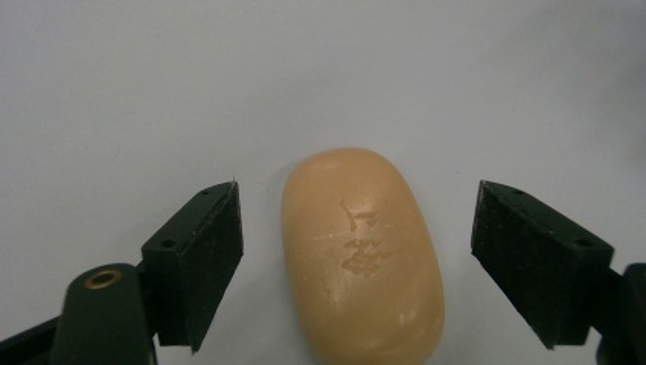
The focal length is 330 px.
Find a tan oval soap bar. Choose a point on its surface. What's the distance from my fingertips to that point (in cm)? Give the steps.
Where the fingertips would meet: pixel (351, 204), depth ≈ 11.4 cm
Tan oval soap bar: pixel (360, 254), depth ≈ 11.8 cm
Forward = object depth - fingertip depth = 11.8 - 11.4 = 0.4 cm
Right of the fingertips ≈ 0.4 cm
Down from the fingertips ≈ 1.8 cm
Straight-line distance = √(forward² + right² + down²) = √(0.4² + 0.4² + 1.8²) = 1.9 cm
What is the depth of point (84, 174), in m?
0.161
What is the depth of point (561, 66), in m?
0.201
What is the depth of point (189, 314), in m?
0.068
